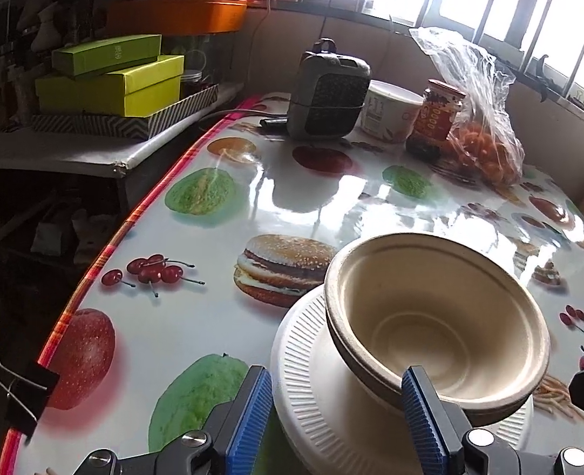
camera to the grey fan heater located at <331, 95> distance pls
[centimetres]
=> ~43.1cm.
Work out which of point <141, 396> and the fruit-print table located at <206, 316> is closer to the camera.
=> Point <141, 396>.
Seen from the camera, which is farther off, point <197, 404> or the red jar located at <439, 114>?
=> The red jar located at <439, 114>.
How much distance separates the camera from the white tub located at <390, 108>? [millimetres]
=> ~510mm.
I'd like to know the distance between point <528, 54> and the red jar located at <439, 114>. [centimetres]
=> ~43.9cm.
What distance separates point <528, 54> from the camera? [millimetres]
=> ~572mm.
